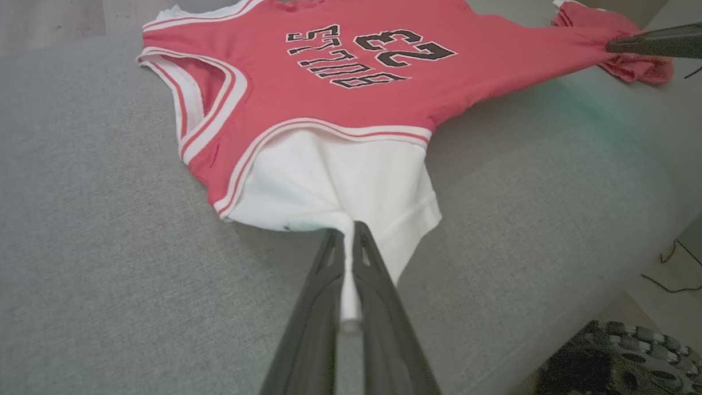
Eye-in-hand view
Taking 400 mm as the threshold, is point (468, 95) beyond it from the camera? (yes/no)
no
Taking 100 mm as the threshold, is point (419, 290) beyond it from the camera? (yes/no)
yes
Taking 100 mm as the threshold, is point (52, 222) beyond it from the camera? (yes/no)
yes
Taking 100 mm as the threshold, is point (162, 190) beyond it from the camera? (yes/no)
yes
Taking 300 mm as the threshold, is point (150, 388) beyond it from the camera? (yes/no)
no
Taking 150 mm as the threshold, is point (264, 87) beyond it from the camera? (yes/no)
yes
